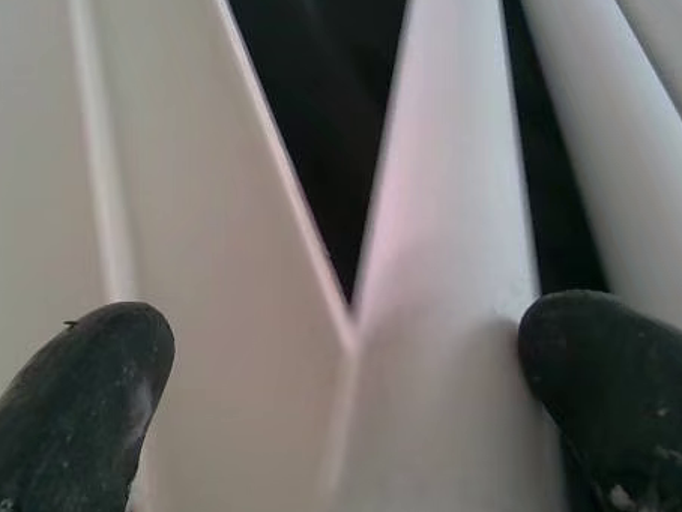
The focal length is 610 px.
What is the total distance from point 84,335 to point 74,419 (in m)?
0.016

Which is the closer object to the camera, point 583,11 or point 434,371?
point 434,371

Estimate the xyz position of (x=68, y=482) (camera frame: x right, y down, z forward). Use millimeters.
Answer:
(-29, 24, 62)

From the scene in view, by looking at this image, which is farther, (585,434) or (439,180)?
(439,180)

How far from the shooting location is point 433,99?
0.156 meters

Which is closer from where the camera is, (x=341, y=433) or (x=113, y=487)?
(x=113, y=487)

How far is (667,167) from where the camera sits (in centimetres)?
13.6

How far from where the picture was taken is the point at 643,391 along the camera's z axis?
0.072 m

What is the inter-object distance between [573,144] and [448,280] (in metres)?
0.065

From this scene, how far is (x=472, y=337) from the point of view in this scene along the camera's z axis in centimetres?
10.4

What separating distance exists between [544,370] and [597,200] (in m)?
0.069

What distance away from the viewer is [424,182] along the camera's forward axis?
0.444 ft

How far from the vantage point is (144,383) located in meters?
0.086

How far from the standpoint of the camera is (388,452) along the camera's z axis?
0.094 meters

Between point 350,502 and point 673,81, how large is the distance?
5.23 inches

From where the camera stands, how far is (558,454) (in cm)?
8.8

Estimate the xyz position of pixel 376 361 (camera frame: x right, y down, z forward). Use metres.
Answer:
(0.006, 0.018, 0.107)

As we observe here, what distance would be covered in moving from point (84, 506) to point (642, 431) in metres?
0.062

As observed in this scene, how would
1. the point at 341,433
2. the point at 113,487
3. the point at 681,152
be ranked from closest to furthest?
1. the point at 113,487
2. the point at 341,433
3. the point at 681,152

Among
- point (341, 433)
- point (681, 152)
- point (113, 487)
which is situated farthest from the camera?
point (681, 152)

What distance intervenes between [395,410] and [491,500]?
2.0cm

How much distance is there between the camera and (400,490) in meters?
0.090

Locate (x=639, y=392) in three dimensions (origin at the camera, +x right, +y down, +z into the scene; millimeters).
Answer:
(34, 16, 72)
